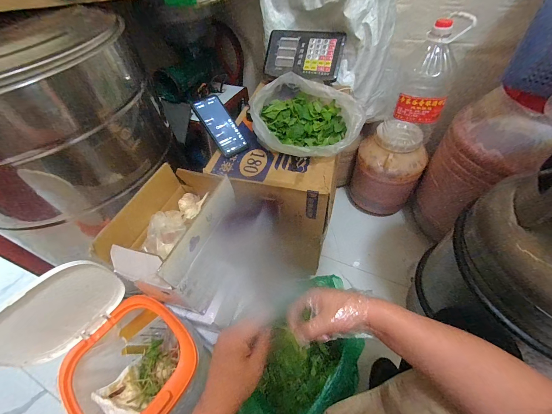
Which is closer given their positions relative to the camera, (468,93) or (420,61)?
(420,61)

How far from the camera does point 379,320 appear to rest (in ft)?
1.233

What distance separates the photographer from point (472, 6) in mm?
709

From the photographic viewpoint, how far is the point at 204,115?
2.004ft

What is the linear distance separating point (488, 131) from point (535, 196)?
31.6 cm

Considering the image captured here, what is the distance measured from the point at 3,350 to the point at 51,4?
1.971ft

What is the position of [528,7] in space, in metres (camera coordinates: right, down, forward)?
(0.653, -0.515, 0.646)

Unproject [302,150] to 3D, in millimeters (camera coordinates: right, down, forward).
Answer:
(61, -128, 573)

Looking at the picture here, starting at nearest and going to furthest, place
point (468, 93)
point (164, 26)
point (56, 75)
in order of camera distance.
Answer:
point (56, 75)
point (164, 26)
point (468, 93)

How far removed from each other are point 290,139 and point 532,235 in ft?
1.619

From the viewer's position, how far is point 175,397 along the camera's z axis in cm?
47.2

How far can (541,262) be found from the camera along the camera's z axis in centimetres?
41.7

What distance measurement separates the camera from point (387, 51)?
2.605 feet

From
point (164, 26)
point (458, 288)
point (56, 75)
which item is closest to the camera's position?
point (56, 75)

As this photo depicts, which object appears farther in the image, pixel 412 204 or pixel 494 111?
pixel 412 204

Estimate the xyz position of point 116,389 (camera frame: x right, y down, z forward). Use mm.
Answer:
(-350, 401, 550)

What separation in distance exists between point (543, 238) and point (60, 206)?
0.958 m

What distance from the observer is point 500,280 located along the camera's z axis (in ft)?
1.547

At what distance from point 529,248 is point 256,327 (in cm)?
48.1

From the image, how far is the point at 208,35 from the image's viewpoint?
0.864 metres

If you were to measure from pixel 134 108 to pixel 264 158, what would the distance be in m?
0.320

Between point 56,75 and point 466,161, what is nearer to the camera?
point 56,75

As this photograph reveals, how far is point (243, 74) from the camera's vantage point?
40.79 inches
